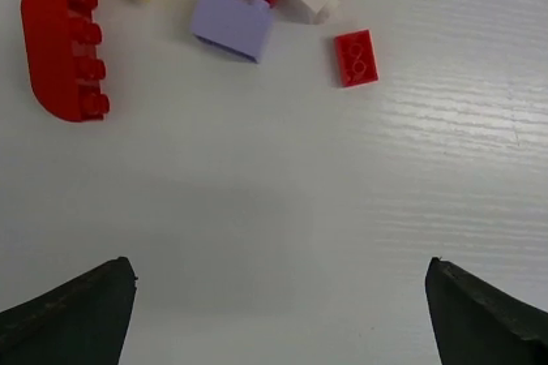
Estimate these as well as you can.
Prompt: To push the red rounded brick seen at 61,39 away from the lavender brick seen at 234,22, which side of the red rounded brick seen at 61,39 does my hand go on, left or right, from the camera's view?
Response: Right.

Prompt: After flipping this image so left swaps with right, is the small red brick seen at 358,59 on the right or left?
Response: Left.

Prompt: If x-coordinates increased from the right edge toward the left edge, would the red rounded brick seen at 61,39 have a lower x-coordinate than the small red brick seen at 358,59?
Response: No.

